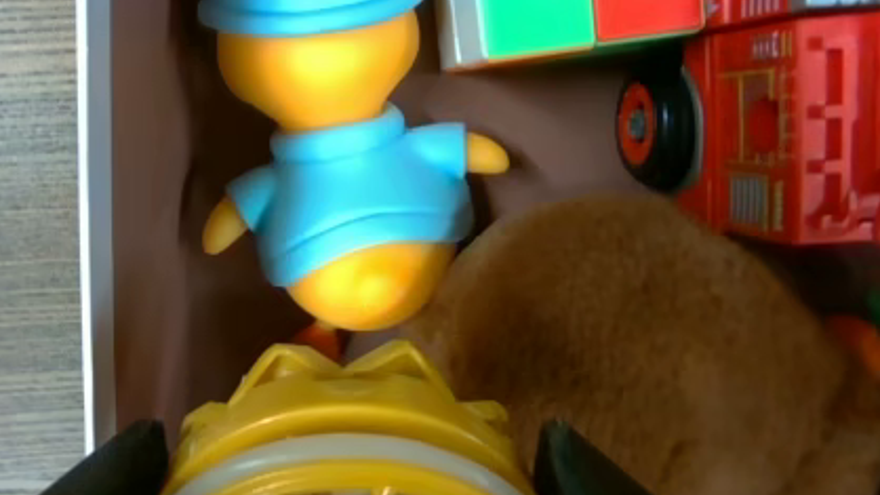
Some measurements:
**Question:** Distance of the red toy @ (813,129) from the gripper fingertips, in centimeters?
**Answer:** Measured from the fingertips, the red toy @ (813,129) is 11.3 cm away.

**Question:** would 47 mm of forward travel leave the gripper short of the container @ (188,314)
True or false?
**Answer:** True

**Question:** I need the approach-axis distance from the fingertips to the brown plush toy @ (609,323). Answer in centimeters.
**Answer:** Measured along the approach axis, the fingertips are short of the brown plush toy @ (609,323) by 4.6 cm.

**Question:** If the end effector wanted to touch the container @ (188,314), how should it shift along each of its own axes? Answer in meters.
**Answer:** Measured from the fingertips in the end effector's frame, the container @ (188,314) lies 0.049 m to the left, 0.044 m down and 0.098 m forward.

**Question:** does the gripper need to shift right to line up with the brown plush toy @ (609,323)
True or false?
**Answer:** True

